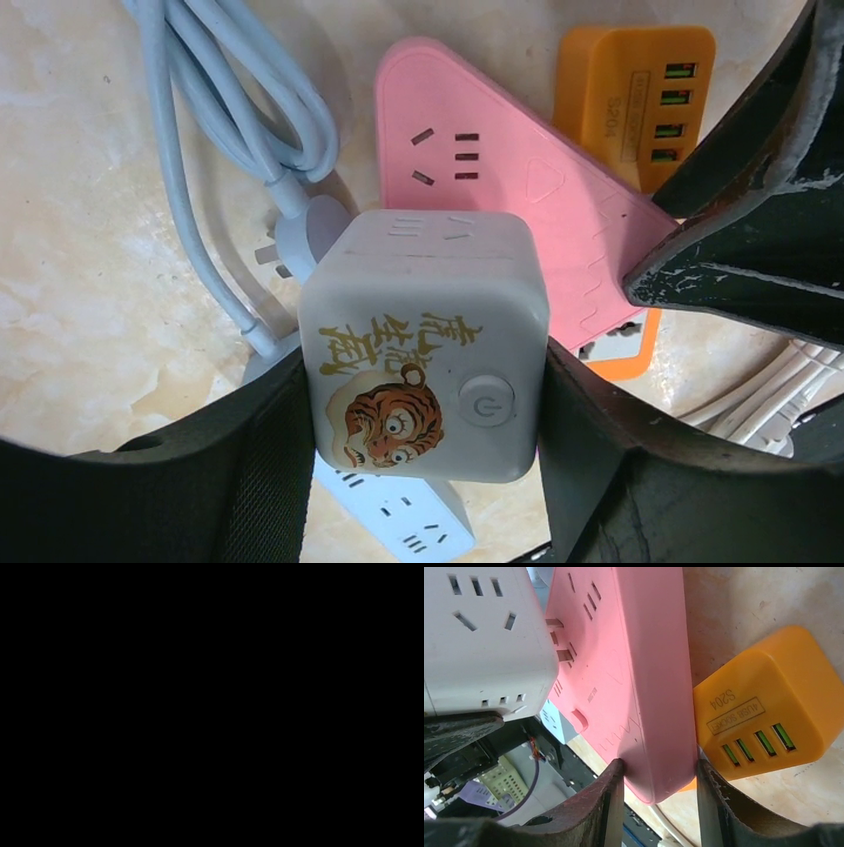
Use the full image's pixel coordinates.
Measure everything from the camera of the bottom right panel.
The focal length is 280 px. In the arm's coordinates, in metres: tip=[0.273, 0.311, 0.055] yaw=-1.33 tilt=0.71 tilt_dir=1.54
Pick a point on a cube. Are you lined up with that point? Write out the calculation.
Cube: at (468, 645)
Where the gripper would land, going straight down: (664, 763)
Offset right in the image ≈ -0.040 m
Offset up in the image ≈ 0.072 m
Image right, in the arm's axes = (cos(yaw), sin(yaw)) = (cos(-1.33), sin(-1.33)) = (0.238, -0.971)
Image up, in the arm's axes = (-sin(yaw), cos(yaw)) = (0.971, 0.238)
Move = offset right * image right + offset up * image up = -0.040 * (0.238, -0.971) + 0.072 * (0.971, 0.238) = (0.060, 0.056) m
Goal = tip + move = (0.273, 0.311) + (0.060, 0.056) = (0.333, 0.367) m
Length of the move = sqrt(0.060^2 + 0.056^2) = 0.082 m
Lined up (within 0.02 m)? 0.082 >= 0.02, so no
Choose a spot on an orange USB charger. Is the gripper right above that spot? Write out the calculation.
Orange USB charger: at (774, 702)
Where the gripper would land, going straight down: (664, 763)
Offset right in the image ≈ 0.044 m
Offset up in the image ≈ 0.052 m
Image right, in the arm's axes = (cos(yaw), sin(yaw)) = (cos(-1.33), sin(-1.33)) = (0.238, -0.971)
Image up, in the arm's axes = (-sin(yaw), cos(yaw)) = (0.971, 0.238)
Move = offset right * image right + offset up * image up = 0.044 * (0.238, -0.971) + 0.052 * (0.971, 0.238) = (0.061, -0.030) m
Goal = tip + move = (0.273, 0.311) + (0.061, -0.030) = (0.334, 0.281) m
Length of the move = sqrt(0.061^2 + (-0.030)^2) = 0.068 m
Lined up (within 0.02 m)? 0.068 >= 0.02, so no
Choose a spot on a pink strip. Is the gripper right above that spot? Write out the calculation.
Pink strip: at (624, 677)
Where the gripper would land, going straight down: (664, 763)
Offset right in the image ≈ -0.008 m
Offset up in the image ≈ 0.054 m
Image right, in the arm's axes = (cos(yaw), sin(yaw)) = (cos(-1.33), sin(-1.33)) = (0.238, -0.971)
Image up, in the arm's axes = (-sin(yaw), cos(yaw)) = (0.971, 0.238)
Move = offset right * image right + offset up * image up = -0.008 * (0.238, -0.971) + 0.054 * (0.971, 0.238) = (0.051, 0.021) m
Goal = tip + move = (0.273, 0.311) + (0.051, 0.021) = (0.324, 0.332) m
Length of the move = sqrt(0.051^2 + 0.021^2) = 0.055 m
Lined up (within 0.02 m)? 0.055 >= 0.02, so no
